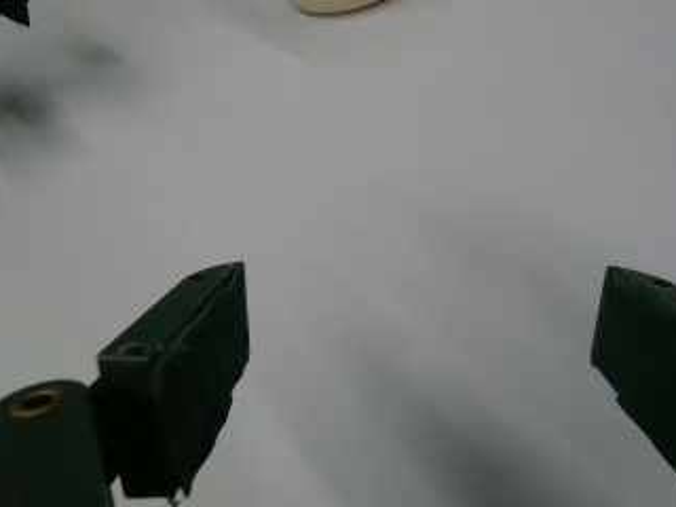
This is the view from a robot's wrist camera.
| the spot at (383, 227) camera depth | 19 cm |
| the spot at (491, 45) rearward offset from the spot at (472, 239) | 7 cm |
| estimated depth of the spot at (174, 212) | 23 cm |
| depth diff the spot at (307, 60) - the spot at (649, 341) | 21 cm |
| the spot at (13, 239) distance from lens | 26 cm |
| direct distance the spot at (383, 227)–the spot at (649, 341) | 12 cm |
